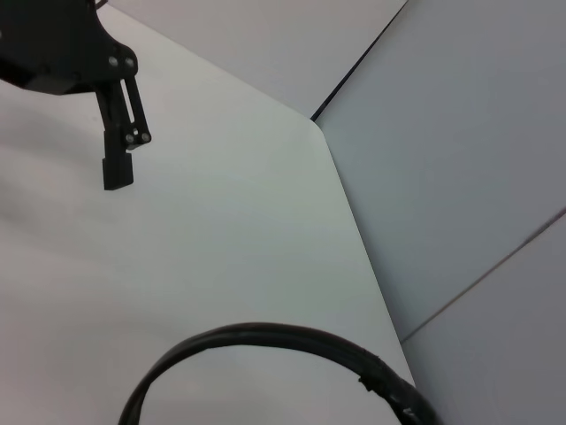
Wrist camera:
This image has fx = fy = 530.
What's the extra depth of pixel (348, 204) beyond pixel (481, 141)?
0.139 meters
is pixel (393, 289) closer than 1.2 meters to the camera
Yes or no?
Yes
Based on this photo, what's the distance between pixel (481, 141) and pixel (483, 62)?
0.095 meters
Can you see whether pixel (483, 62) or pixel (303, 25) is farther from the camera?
Pixel (303, 25)
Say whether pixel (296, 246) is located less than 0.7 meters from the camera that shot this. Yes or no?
Yes
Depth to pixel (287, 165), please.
0.661 meters
